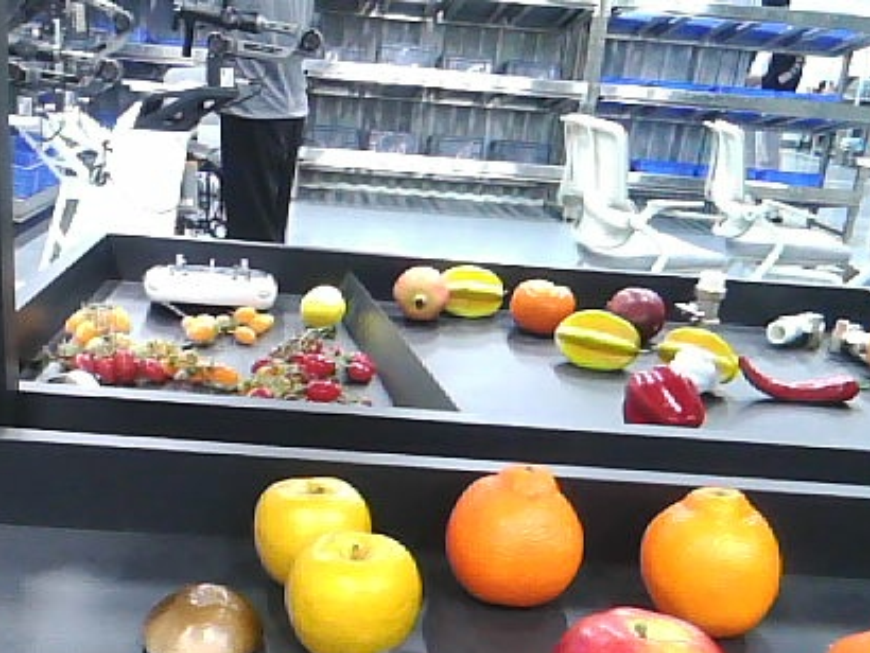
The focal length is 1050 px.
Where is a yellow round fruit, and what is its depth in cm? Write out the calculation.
Pixel: (353, 592)
Edge pixels: (285, 597), (421, 597)
Apparent size = 421 − 285 = 136 px
Actual size ≈ 8.3 cm
Depth = focal length × actual size / apparent size = 1050 × 8.3 / 136 = 64.1 cm
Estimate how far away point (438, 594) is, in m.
0.749
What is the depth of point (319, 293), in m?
1.384
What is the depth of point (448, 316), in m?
1.527
